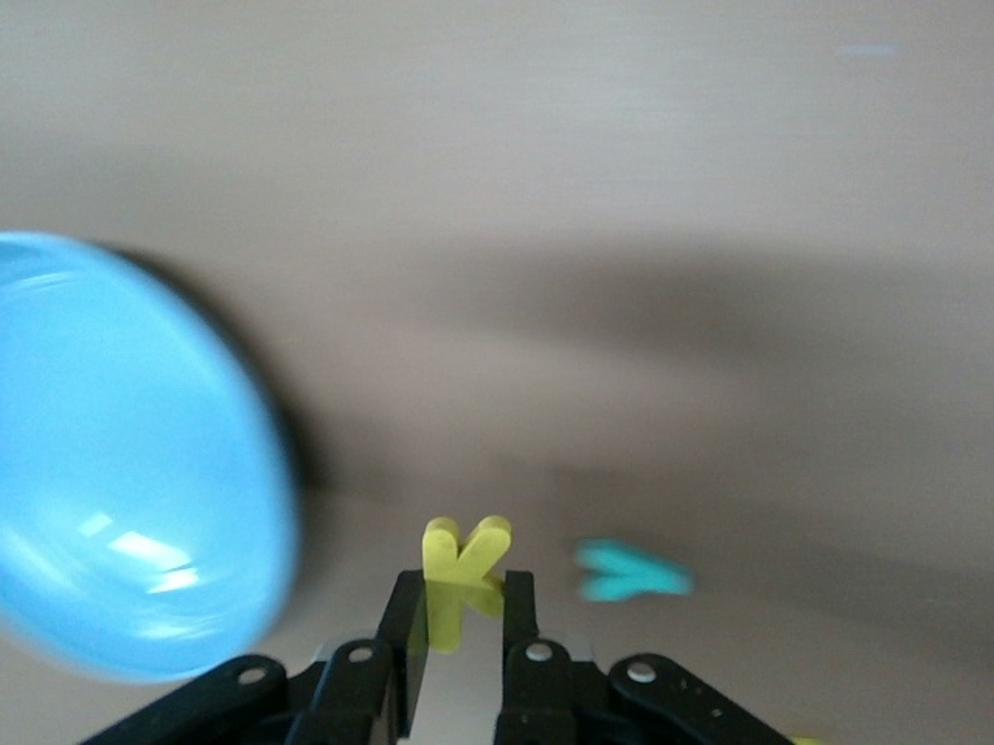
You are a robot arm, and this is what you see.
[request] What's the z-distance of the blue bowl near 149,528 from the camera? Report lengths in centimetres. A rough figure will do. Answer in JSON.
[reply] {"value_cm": 26}
